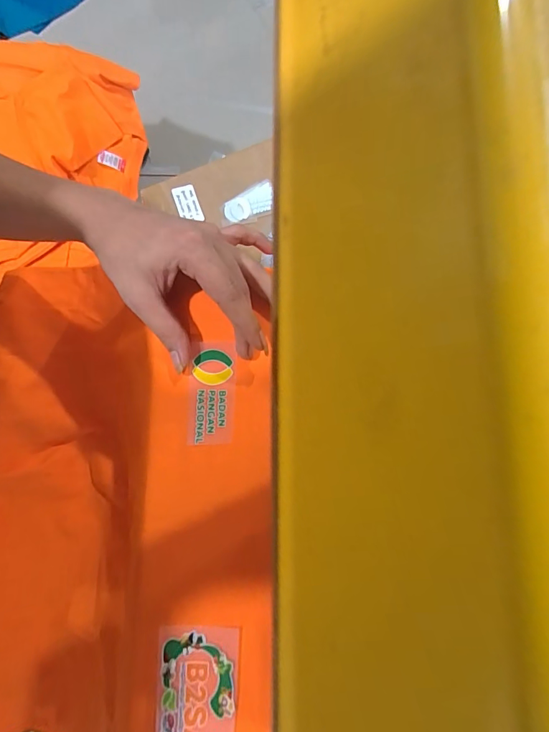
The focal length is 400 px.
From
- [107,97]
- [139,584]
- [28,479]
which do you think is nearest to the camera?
[139,584]

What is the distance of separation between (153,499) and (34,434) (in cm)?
18.3

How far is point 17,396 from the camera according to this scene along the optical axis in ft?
1.26

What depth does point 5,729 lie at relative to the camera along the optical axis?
39.8cm

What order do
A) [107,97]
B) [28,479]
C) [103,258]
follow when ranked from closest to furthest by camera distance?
[103,258] < [28,479] < [107,97]

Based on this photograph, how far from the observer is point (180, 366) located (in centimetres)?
29.4

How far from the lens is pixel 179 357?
0.953ft

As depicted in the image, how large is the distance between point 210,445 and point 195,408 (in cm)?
2.9

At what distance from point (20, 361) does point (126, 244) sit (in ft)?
0.72

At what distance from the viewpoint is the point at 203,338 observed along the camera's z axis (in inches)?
12.10

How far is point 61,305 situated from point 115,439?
0.16 meters

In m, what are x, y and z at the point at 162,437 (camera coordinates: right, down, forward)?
(-0.091, 0.049, 0.306)

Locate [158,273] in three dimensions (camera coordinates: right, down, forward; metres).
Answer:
(-0.087, -0.068, 0.267)

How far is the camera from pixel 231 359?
309 millimetres

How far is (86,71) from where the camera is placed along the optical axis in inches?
24.35

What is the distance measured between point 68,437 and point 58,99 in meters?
0.61

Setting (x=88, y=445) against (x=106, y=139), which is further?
(x=106, y=139)

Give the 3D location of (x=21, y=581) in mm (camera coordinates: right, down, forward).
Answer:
(-254, 202, 401)

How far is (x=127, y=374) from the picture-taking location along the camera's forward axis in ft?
1.21

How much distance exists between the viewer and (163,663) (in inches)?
11.59

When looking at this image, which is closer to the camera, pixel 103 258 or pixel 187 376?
pixel 103 258

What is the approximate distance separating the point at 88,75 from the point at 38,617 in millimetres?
812

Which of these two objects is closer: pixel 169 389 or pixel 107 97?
pixel 169 389
